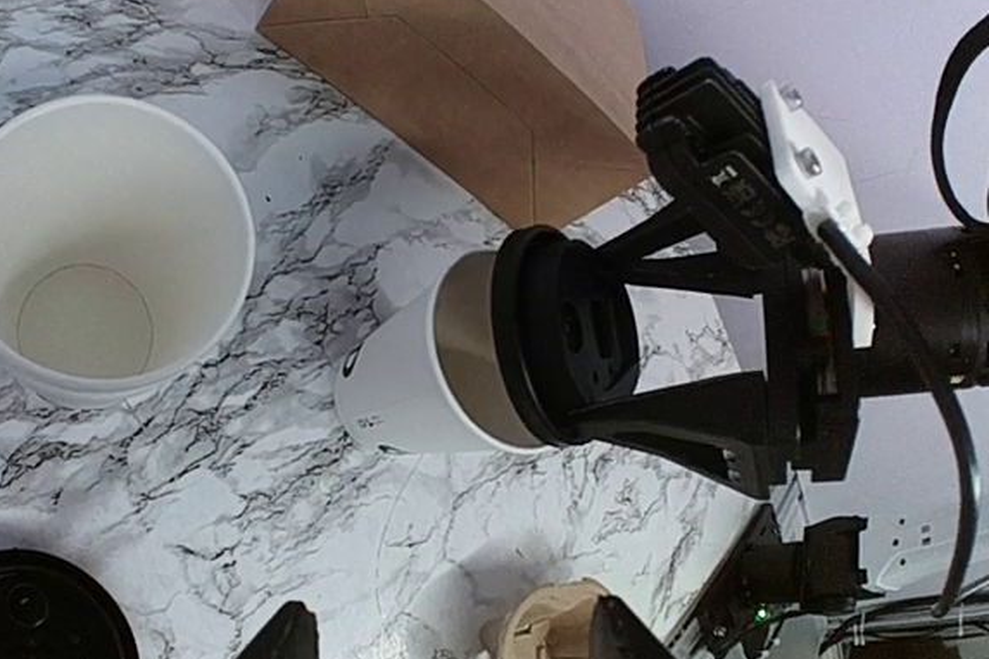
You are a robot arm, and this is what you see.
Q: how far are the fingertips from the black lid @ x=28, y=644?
I'd put it at 206 millimetres.
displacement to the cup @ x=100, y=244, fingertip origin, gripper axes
Estimate: 145 millimetres to the left, 29 millimetres up and 143 millimetres forward.
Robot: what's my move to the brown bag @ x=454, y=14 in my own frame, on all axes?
Go 2 millimetres to the right, 122 millimetres up and 291 millimetres forward.
